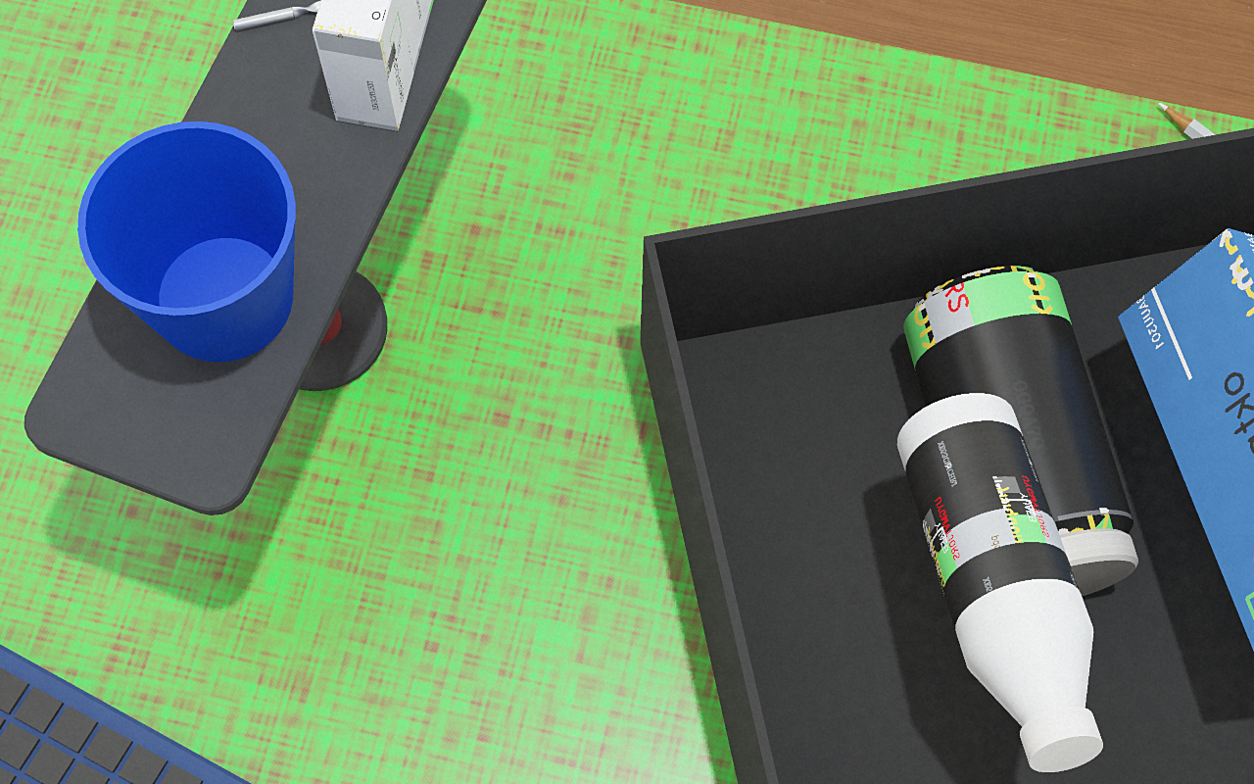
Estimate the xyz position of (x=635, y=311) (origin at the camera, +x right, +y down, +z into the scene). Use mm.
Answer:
(4, -41, 976)

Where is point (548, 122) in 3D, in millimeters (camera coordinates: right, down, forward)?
(-42, -143, 1016)

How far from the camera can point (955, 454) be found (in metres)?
0.82

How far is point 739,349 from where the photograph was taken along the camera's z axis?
96.5 cm

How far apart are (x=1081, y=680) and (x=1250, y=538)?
117mm

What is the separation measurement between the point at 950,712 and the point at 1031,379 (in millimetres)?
161

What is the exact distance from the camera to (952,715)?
35.28 inches

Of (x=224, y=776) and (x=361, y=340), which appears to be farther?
(x=361, y=340)

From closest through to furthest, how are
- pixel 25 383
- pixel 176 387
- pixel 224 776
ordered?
pixel 176 387, pixel 224 776, pixel 25 383

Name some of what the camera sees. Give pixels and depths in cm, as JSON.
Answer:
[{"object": "cup", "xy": [195, 237], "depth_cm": 80.9}]

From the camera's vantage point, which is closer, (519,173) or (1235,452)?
(1235,452)

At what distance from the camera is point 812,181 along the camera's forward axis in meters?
1.00

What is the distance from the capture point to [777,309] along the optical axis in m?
0.95

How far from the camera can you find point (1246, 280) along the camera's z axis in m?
0.84

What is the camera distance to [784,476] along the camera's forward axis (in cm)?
94.0

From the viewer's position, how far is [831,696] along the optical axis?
2.950 feet

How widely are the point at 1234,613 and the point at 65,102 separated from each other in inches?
25.68

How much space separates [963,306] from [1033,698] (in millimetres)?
210
